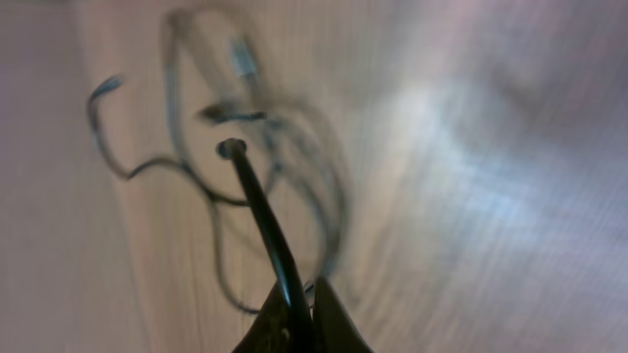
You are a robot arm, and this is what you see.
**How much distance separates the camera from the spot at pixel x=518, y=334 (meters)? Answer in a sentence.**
It's 0.181 m away.

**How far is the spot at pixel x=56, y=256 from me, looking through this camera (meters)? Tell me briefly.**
Looks like 0.419 m.

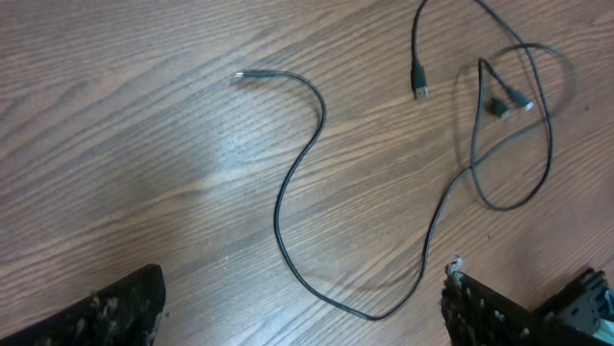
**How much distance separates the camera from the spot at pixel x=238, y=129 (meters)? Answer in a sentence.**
It's 0.319 m away.

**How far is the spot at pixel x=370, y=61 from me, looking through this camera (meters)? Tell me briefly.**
Looks like 0.366 m.

